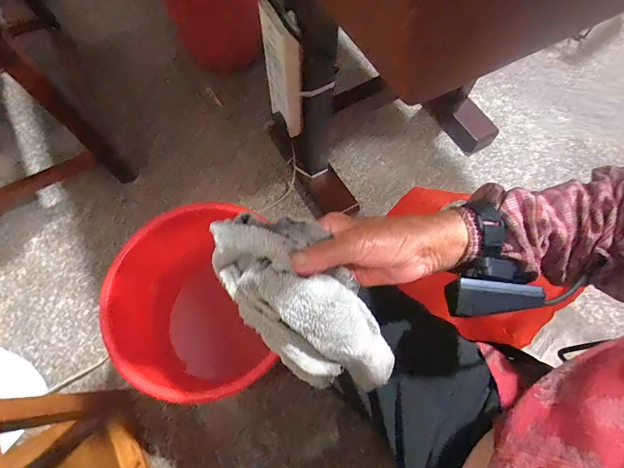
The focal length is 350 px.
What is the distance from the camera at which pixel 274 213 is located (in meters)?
0.880

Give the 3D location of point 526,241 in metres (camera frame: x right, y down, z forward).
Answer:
(0.180, 0.006, 0.292)

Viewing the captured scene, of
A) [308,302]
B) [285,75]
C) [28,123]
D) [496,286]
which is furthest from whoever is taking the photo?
[28,123]

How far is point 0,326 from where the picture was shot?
30.19 inches

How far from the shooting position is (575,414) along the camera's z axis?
0.228 meters

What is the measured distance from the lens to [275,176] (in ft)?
3.038

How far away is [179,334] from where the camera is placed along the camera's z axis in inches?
24.97

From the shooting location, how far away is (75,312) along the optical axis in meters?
0.784

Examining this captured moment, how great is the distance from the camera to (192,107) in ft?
2.936

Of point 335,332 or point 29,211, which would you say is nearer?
point 335,332

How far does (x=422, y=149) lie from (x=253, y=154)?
46.3 cm

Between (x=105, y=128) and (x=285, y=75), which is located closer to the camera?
(x=285, y=75)

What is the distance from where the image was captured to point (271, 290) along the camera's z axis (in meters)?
0.238

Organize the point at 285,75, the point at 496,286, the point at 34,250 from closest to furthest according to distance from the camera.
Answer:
the point at 496,286 < the point at 285,75 < the point at 34,250

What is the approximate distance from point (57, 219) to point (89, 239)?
4.17 inches

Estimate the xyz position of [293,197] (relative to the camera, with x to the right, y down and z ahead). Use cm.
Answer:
(-4.7, -9.3, 89.1)

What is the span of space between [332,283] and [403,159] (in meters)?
0.788

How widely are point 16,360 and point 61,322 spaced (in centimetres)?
10.9

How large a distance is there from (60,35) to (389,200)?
1.060 m

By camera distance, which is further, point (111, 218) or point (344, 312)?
point (111, 218)

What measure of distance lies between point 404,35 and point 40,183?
1.059 meters

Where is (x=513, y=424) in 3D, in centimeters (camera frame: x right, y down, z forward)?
(15.4, 14.5, 26.5)

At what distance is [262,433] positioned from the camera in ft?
2.303
